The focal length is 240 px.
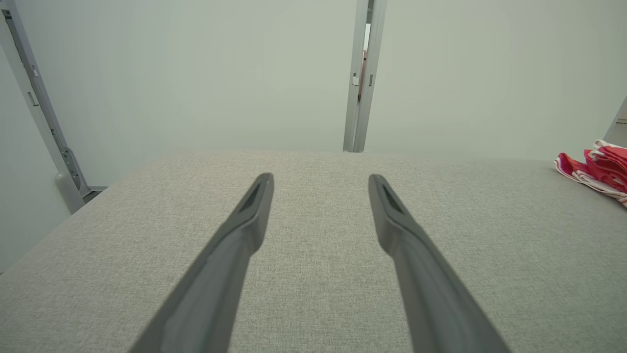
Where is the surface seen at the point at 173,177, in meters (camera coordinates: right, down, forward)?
(-0.241, 0.016, 0.408)

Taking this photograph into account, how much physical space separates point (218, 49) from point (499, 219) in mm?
780

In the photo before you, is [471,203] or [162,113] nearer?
[471,203]

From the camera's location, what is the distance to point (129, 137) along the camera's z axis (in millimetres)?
818

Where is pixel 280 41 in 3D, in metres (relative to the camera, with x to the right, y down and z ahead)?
(-0.096, -0.370, 0.692)

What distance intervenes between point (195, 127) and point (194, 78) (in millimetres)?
162

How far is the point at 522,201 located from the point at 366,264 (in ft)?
0.98

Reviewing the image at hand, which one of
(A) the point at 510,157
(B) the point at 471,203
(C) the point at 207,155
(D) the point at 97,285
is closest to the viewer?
(D) the point at 97,285

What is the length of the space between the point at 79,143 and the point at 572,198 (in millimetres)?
1364

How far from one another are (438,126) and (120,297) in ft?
2.97

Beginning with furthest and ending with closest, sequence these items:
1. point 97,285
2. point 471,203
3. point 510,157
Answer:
point 510,157 → point 471,203 → point 97,285

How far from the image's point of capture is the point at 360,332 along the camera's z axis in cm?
20.3

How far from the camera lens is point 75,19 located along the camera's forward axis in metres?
0.64

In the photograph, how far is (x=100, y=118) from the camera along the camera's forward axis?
0.78m

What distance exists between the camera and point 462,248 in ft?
0.91

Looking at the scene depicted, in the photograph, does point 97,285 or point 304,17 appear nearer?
point 97,285

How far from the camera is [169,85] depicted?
0.74m

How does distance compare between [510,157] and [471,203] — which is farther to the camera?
[510,157]

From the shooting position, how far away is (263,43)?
2.274ft

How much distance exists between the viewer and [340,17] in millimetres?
667

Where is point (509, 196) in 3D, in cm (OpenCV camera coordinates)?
(32.0, 4.5, 38.0)

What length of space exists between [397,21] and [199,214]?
28.23 inches

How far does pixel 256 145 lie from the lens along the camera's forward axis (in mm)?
845
